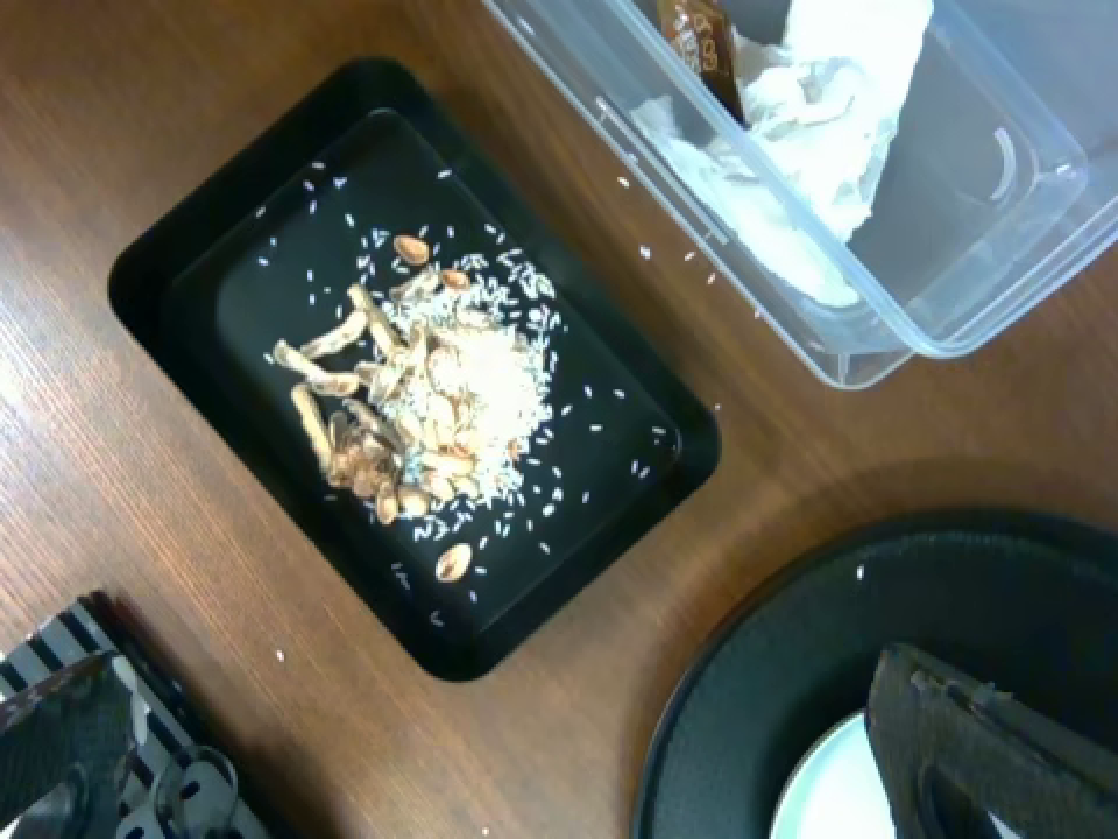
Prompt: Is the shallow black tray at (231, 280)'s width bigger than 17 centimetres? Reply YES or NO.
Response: YES.

